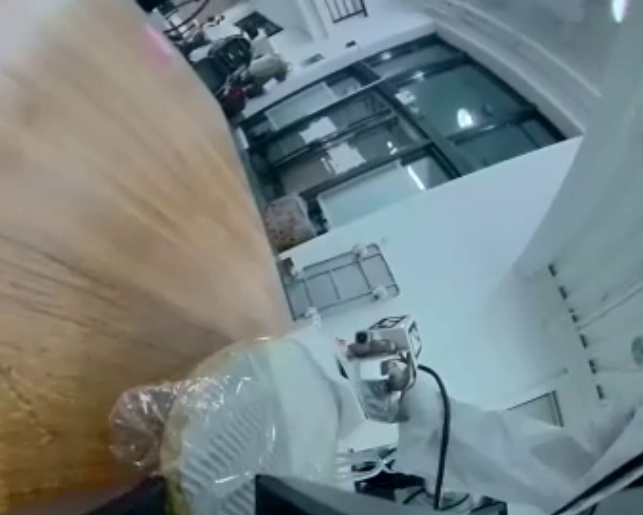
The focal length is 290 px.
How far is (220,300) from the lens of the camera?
0.236m

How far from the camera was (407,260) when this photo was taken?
3.288m

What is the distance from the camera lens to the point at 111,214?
13.3cm

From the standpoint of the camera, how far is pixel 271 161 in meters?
4.862

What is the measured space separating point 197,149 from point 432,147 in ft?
15.077

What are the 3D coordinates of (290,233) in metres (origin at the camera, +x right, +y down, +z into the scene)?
(-0.366, -0.298, 3.690)

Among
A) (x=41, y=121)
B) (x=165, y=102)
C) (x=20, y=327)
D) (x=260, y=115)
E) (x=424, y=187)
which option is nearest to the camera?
(x=20, y=327)

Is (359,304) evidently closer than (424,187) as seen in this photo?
Yes

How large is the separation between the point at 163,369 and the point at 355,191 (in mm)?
4352

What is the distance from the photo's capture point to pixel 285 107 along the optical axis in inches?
211.54

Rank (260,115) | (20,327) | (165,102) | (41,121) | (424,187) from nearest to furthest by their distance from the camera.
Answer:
1. (20,327)
2. (41,121)
3. (165,102)
4. (424,187)
5. (260,115)

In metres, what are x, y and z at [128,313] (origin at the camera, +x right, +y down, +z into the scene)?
(-0.093, 0.025, 0.119)

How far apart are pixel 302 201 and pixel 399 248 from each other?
135.9cm

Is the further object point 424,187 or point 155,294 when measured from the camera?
point 424,187

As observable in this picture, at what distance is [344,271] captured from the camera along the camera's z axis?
10.809ft

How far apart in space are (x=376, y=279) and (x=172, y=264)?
3.128m

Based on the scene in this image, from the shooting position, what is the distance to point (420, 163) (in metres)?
4.344

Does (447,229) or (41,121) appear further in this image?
(447,229)

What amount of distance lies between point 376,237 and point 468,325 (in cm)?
131.4

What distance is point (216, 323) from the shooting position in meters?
0.214

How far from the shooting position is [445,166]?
4224mm

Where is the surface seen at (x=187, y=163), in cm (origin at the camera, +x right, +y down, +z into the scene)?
(-13.9, -11.2, 30.1)

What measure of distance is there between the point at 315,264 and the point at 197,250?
315.9 centimetres
